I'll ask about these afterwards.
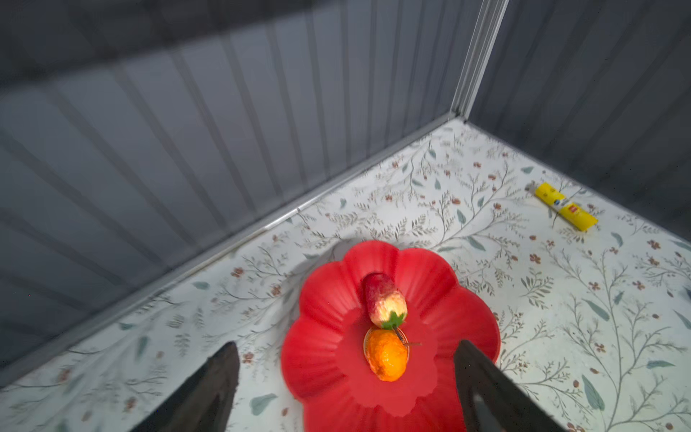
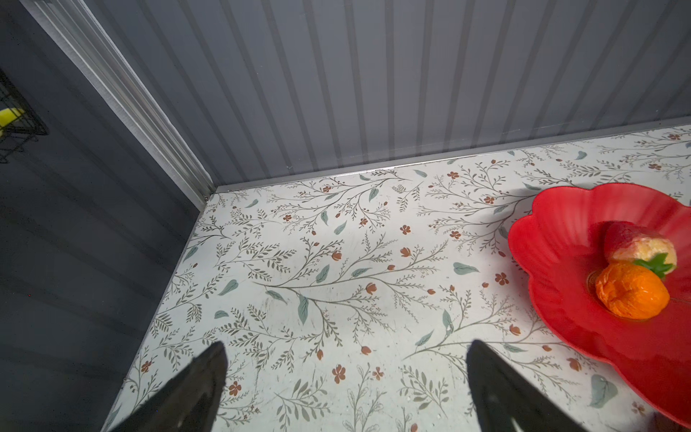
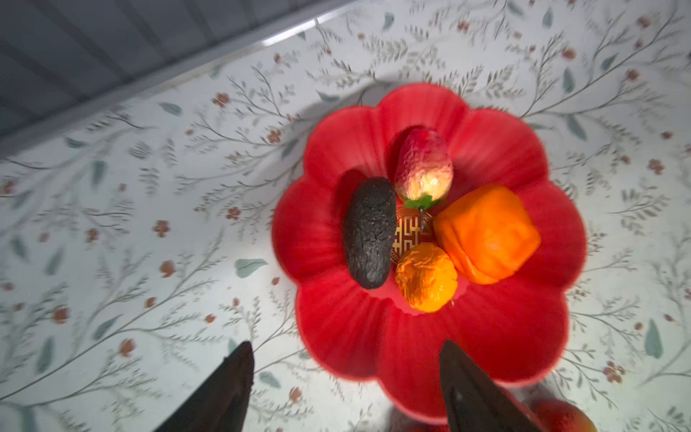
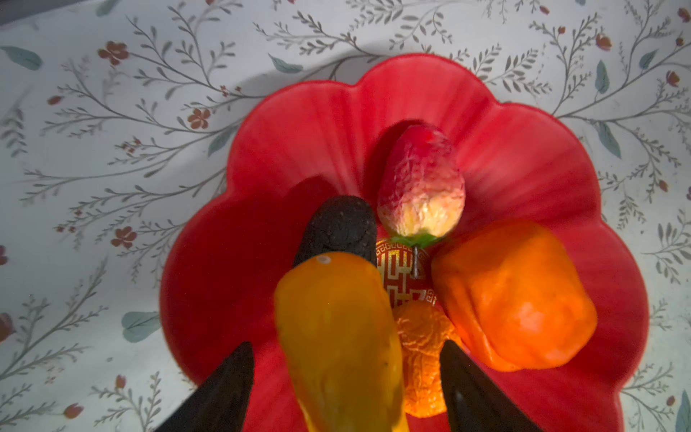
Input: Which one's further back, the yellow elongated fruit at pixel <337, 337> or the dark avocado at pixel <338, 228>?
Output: the dark avocado
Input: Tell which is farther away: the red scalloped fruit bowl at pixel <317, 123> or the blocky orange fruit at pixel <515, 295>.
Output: the red scalloped fruit bowl
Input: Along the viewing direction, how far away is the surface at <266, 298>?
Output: 146 mm
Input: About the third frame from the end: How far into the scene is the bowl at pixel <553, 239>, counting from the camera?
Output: 325 mm
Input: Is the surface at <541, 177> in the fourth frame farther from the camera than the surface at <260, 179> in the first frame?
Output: no
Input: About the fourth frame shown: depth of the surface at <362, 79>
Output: 138 mm
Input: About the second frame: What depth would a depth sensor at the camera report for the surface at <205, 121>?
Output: 463 mm
